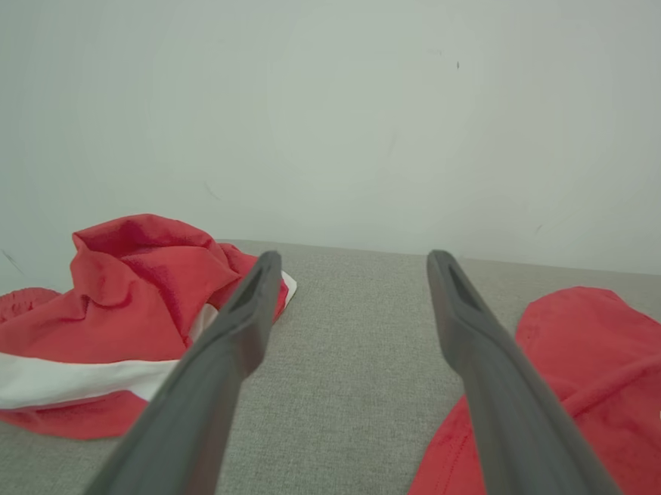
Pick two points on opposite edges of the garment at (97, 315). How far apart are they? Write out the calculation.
Physical size ≈ 17.3 cm
Edges: (13, 424), (173, 219)
Size in the image = √((173 − 13)² + (424 − 219)²) = 260 px
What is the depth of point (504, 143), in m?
0.588
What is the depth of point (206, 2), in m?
0.542
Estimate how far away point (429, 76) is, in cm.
55.9
